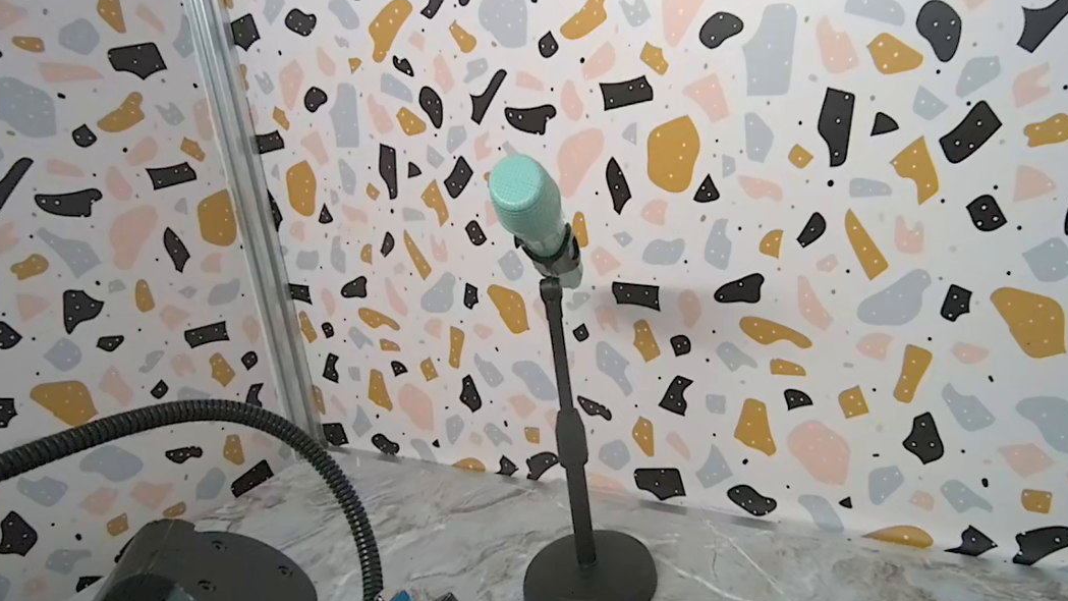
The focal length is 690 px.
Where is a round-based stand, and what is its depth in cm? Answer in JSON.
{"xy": [573, 596], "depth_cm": 56.1}
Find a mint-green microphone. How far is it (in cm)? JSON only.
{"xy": [525, 197], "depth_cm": 43.3}
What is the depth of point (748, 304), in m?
0.65
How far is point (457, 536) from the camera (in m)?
0.69
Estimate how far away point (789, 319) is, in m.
0.63
